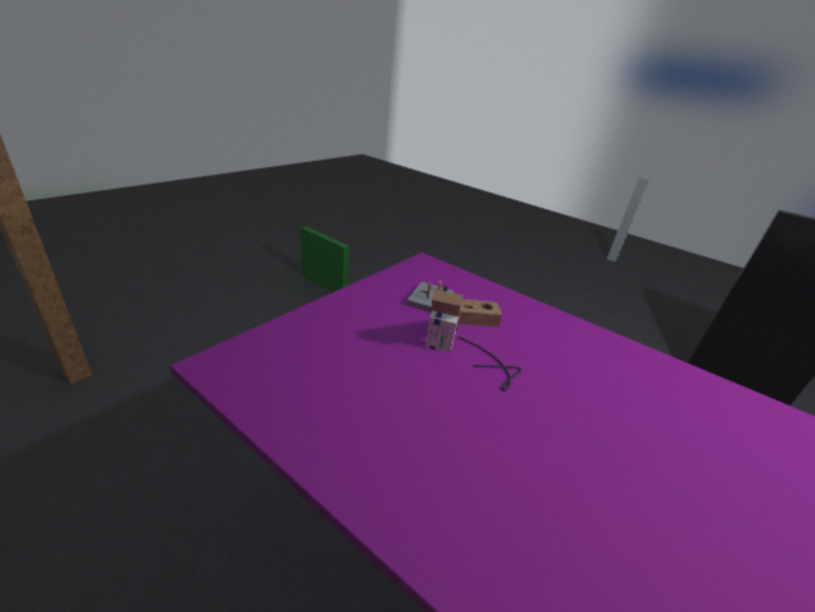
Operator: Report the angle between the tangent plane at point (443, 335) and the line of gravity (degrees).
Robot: ~0 degrees
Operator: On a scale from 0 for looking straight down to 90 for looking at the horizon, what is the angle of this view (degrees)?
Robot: ~59 degrees
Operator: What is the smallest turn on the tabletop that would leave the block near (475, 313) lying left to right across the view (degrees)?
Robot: ~1 degree
